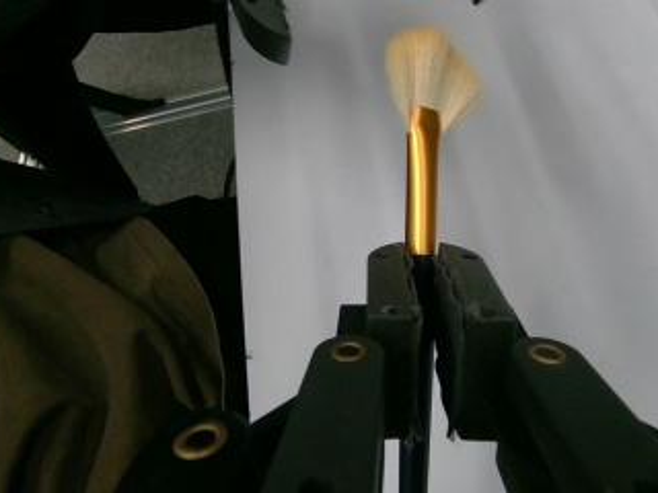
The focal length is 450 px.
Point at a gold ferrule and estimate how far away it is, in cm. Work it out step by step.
Position in the image: (420, 175)
Edge pixels: (420, 255), (424, 107)
Size in pixels = √((424 - 420)² + (255 - 107)²) = 148 px
Physical size ≈ 3.0 cm
Distance = focal length · physical size / size in pixels = 450 · 3.0 / 148 = 9.1 cm
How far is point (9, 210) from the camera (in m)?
0.316
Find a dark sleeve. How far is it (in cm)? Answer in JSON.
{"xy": [64, 348], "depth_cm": 27.8}
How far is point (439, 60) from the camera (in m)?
0.091
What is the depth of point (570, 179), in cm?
22.4
